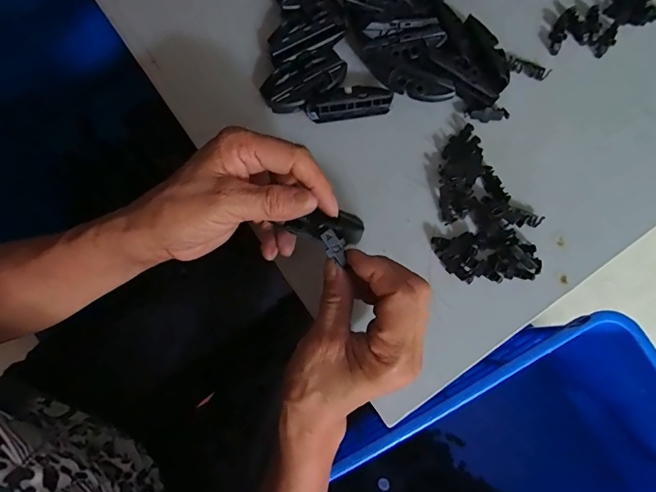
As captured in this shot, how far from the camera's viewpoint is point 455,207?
13.28 inches

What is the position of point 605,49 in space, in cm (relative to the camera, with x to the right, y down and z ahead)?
(24.0, -17.0, 36.6)

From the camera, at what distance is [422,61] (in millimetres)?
356

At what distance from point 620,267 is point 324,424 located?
88.4cm

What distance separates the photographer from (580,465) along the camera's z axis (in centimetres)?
73.1

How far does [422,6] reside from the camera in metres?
0.364

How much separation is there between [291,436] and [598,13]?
0.427 meters

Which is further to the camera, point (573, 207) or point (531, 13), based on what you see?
point (531, 13)

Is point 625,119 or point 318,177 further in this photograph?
point 625,119

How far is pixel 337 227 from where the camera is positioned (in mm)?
275

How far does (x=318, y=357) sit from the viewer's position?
24.6 centimetres

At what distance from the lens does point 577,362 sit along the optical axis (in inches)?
28.14

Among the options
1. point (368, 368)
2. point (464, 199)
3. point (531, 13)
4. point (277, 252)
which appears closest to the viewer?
point (368, 368)

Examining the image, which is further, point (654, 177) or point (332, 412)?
point (654, 177)

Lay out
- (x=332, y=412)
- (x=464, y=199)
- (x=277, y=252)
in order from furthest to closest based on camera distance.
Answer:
(x=464, y=199)
(x=277, y=252)
(x=332, y=412)

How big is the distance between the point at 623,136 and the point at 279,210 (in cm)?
29.8

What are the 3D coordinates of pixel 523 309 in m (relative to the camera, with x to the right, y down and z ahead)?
(0.149, 0.049, 0.323)

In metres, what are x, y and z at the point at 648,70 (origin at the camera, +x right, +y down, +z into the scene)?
(0.274, -0.150, 0.361)

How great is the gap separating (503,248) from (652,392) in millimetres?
521

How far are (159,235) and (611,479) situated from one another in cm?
82.4

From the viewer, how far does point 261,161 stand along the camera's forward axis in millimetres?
259

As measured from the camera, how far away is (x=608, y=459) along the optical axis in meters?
0.701

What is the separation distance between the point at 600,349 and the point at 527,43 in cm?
53.1
